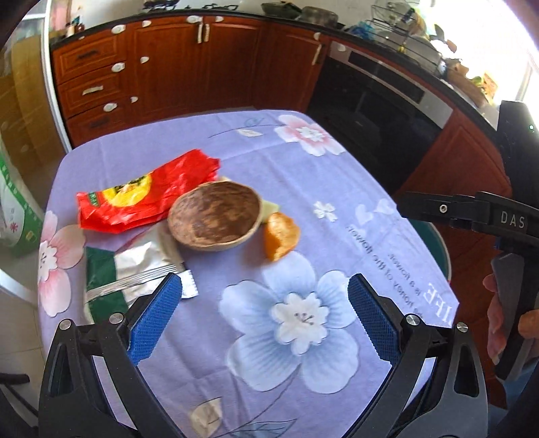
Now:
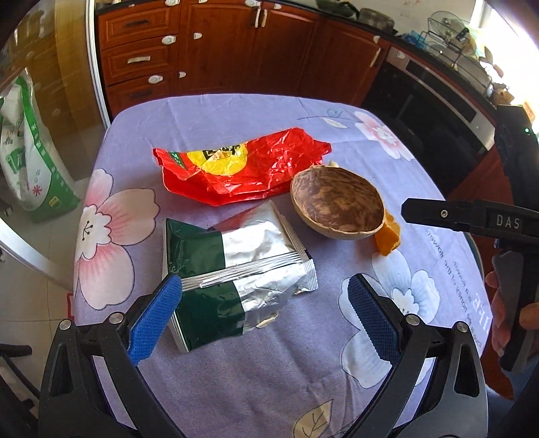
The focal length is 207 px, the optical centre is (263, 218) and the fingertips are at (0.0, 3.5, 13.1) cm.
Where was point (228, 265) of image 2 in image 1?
[118, 278]
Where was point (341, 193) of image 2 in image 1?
[231, 205]
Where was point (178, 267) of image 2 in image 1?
[90, 282]
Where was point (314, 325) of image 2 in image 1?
[195, 327]
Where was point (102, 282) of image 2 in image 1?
[54, 297]
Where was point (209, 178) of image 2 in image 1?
[110, 212]
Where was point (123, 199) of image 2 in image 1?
[64, 234]
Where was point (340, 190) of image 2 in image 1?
[230, 202]
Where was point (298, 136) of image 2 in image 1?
[195, 157]
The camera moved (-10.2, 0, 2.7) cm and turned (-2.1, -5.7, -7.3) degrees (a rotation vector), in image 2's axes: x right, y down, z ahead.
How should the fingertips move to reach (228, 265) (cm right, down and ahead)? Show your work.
Match in image 1: (118, 278)
Lens distortion: too large to triangulate
Depth by eye ≈ 14.4 cm
Right of the camera = (x − centre x) × depth / focal length = (228 − 263) × 14.4 / 207 = -2.4 cm
Down from the camera = (y − centre y) × depth / focal length = (265 − 218) × 14.4 / 207 = 3.3 cm
From the fingertips = (right, down, depth) − fingertips = (-2.4, 3.3, 14.4) − (0.0, 3.5, 13.1) = (-2.4, -0.2, 1.3) cm
Between the fingers? maybe
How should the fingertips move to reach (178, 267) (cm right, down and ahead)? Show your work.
Match in image 1: (90, 282)
Lens distortion: too large to triangulate
Depth by eye ≈ 13.6 cm
Right of the camera ≈ -6.0 cm
Down from the camera ≈ 3.5 cm
From the fingertips = (right, down, depth) − fingertips = (-6.0, 3.5, 13.6) − (0.0, 3.5, 13.1) = (-6.0, 0.0, 0.5) cm
Between the fingers? no
